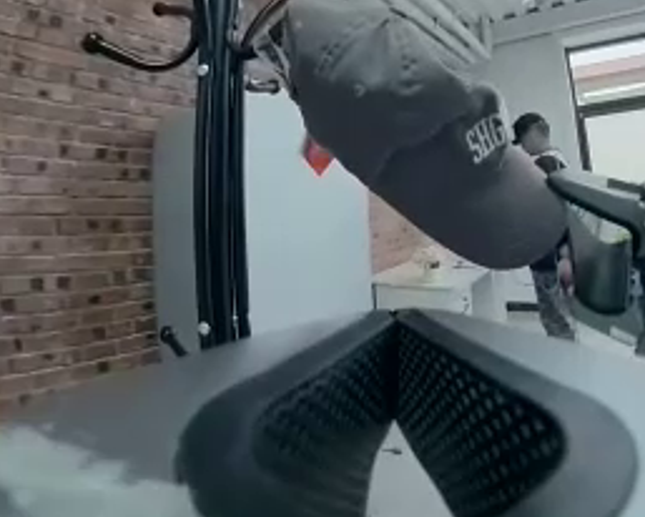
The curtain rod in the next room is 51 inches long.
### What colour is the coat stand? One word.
Black

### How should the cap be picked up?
Grip the brim gently

### How far does the camera sit from the point at column 570, row 23? (Unit: meters) Number only.
2.44

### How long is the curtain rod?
51 inches

### How far is it from the rack @ column 227, row 94 over to the point at column 36, row 111? (Unit: meters) Number only.
1.05

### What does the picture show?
A grey cap hangs near a black coat stand in a room with a brick-patterned wall, with a person in the background and black gripper fingers in front.

